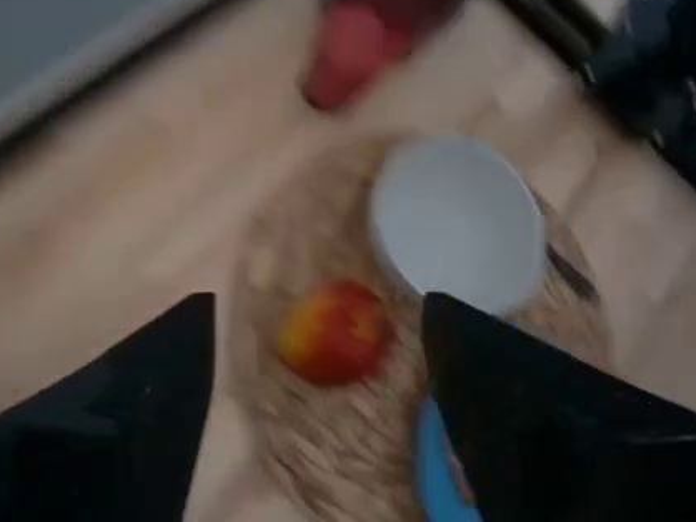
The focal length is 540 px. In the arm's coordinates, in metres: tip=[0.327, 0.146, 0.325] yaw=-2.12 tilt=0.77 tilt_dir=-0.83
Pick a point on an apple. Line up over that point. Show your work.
Apple: pixel (335, 337)
Spot straight below the gripper: (185, 414)
Offset right in the image: about 0.089 m
Offset up in the image: about 0.045 m
Image right, in the arm's axes = (cos(yaw), sin(yaw)) = (cos(-2.12), sin(-2.12)) = (-0.522, -0.853)
Image up, in the arm's axes = (-sin(yaw), cos(yaw)) = (0.853, -0.522)
Move = offset right * image right + offset up * image up = 0.089 * (-0.522, -0.853) + 0.045 * (0.853, -0.522) = (-0.008, -0.099) m
Goal = tip + move = (0.327, 0.146) + (-0.008, -0.099) = (0.319, 0.047) m
Length of the move = sqrt((-0.008)^2 + (-0.099)^2) = 0.099 m
Lined up to begin with (within 0.02 m)? 0.099 >= 0.02, so no
